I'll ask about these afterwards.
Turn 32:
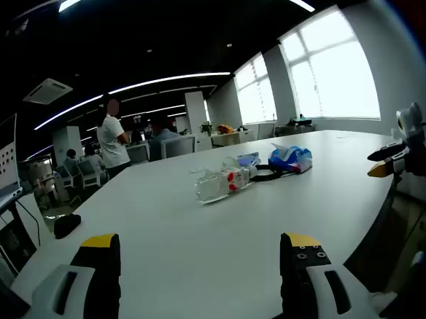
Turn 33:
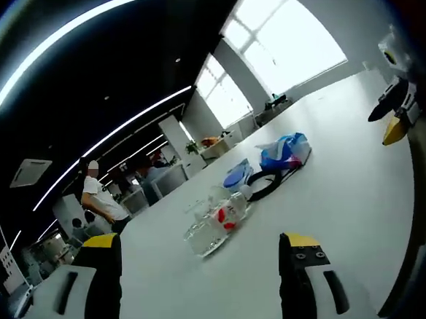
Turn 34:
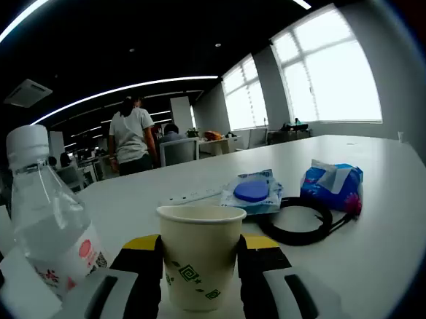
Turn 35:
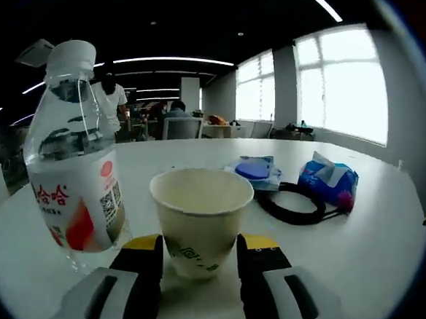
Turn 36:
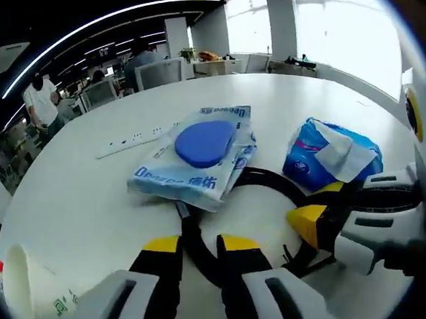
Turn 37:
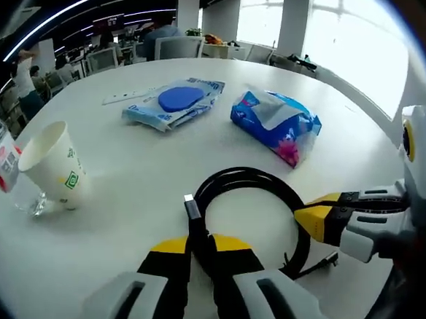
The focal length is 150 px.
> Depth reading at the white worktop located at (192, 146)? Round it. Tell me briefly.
The white worktop located at (192, 146) sits about 22 centimetres away.
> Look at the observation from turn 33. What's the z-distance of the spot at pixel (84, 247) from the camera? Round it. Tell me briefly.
6 centimetres.
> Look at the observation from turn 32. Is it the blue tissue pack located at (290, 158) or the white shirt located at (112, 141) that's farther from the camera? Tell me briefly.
The white shirt, I'd say.
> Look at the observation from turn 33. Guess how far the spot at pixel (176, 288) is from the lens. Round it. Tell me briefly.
Depth: 20 centimetres.
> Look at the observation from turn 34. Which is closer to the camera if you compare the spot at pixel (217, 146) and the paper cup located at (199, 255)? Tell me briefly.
That's the paper cup located at (199, 255).
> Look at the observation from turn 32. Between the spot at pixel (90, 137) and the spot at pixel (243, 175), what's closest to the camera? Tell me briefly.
Closer: the spot at pixel (243, 175)
